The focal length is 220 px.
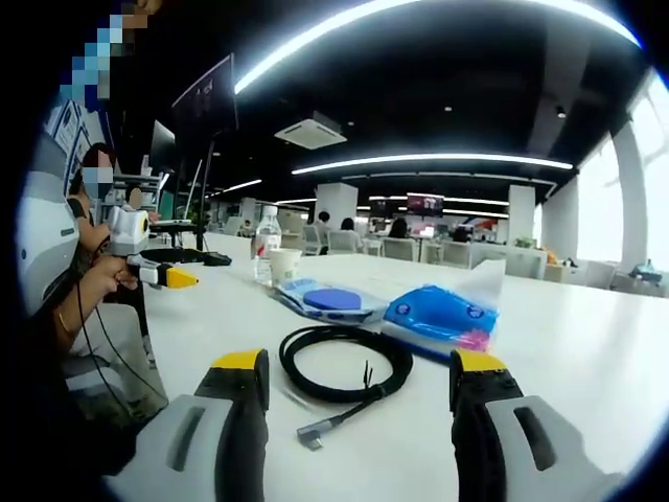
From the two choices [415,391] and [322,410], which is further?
[415,391]

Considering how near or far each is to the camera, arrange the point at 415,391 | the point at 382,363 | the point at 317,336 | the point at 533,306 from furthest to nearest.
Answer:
the point at 533,306
the point at 317,336
the point at 382,363
the point at 415,391

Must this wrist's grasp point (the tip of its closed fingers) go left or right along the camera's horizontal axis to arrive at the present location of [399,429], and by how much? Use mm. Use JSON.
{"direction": "right", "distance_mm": 22}

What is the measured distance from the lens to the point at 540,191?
12.343ft

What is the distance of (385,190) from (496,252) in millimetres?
4510

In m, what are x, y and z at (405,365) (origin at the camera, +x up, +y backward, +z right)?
(-0.107, -0.194, 0.050)

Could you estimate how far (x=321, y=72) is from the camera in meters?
2.241

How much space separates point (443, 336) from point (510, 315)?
26.8cm

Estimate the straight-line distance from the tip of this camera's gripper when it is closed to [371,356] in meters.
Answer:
0.122

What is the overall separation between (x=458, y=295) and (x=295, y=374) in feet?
0.662

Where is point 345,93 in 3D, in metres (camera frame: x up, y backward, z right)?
(2.454, -2.735, -0.129)

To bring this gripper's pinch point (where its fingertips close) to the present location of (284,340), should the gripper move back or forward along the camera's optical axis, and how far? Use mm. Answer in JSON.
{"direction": "forward", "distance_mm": 77}

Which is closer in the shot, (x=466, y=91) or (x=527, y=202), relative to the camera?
(x=466, y=91)

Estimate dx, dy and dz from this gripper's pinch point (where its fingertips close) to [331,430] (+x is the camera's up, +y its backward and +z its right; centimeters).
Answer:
(-6.8, 0.7, -2.7)

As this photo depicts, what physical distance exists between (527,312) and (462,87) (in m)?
3.271

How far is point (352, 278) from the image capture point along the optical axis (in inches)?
25.92

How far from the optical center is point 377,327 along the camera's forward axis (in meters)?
0.314

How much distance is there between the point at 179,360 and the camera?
155 mm

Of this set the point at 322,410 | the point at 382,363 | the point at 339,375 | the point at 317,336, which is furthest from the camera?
the point at 317,336

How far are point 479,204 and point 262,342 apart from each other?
5.685 m

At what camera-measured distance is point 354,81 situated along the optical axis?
2437 mm

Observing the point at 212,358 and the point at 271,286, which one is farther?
the point at 271,286

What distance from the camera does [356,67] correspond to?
214.1 centimetres

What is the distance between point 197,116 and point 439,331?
1241 mm

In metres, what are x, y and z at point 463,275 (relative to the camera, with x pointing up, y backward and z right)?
(-0.084, -0.842, 0.453)

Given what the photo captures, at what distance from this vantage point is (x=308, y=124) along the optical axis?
120.78 inches

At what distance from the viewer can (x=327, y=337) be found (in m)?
0.258
